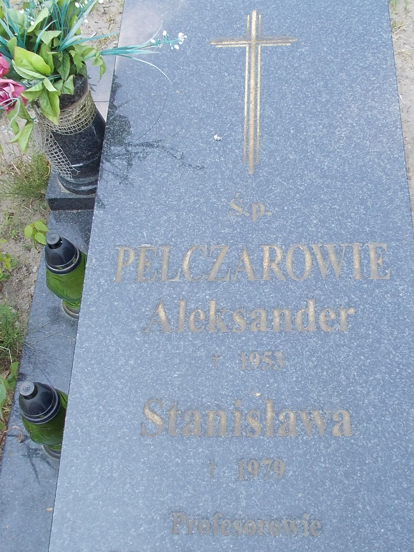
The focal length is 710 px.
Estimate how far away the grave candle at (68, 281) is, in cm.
150.0
